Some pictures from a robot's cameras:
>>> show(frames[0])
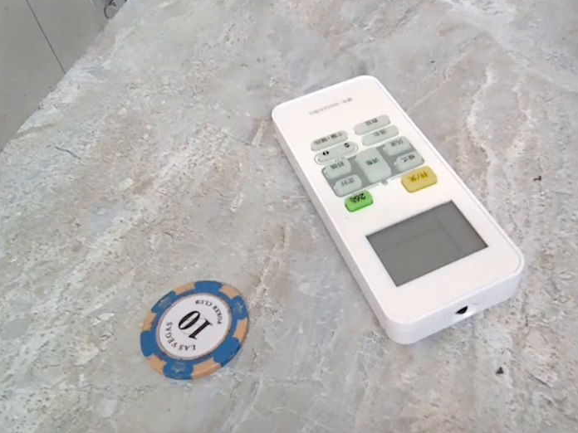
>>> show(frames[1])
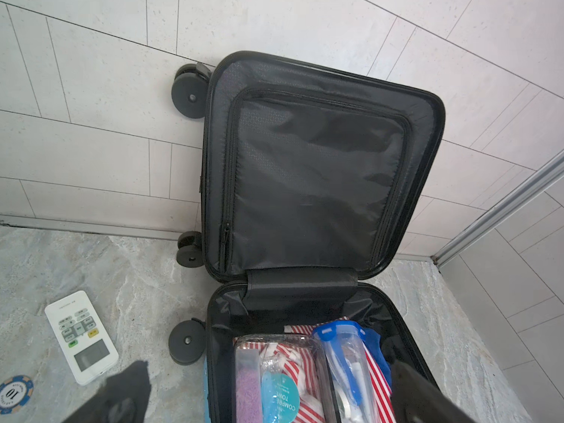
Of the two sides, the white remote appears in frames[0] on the right.
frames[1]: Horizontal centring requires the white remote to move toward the right.
